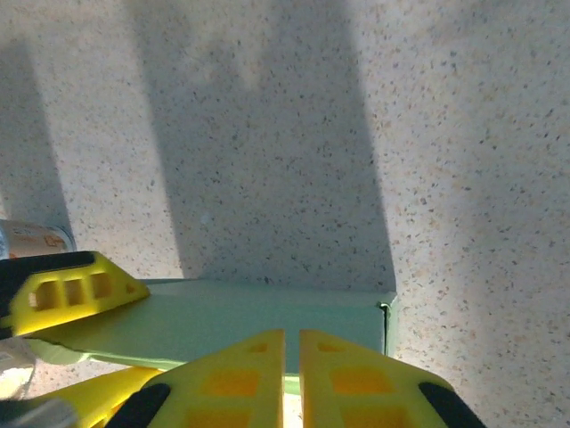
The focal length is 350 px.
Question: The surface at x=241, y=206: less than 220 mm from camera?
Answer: No

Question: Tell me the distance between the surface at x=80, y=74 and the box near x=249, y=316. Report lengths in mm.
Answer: ~346 mm

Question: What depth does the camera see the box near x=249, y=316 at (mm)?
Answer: ~140 mm

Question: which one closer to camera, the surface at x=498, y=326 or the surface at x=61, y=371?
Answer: The surface at x=498, y=326

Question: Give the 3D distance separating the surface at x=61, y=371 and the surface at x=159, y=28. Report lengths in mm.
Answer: ~329 mm

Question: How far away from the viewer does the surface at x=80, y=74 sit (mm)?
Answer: ~355 mm

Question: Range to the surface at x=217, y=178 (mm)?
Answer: ~286 mm

